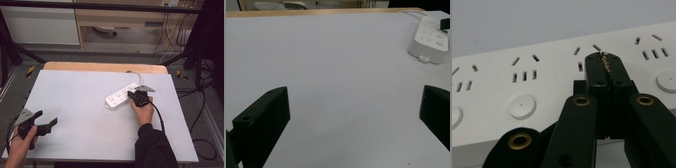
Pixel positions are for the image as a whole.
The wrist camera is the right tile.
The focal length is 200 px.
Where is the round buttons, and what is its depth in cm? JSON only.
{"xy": [523, 106], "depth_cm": 10.9}
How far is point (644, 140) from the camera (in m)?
0.060
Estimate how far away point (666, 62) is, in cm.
12.3
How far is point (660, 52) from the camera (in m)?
0.129
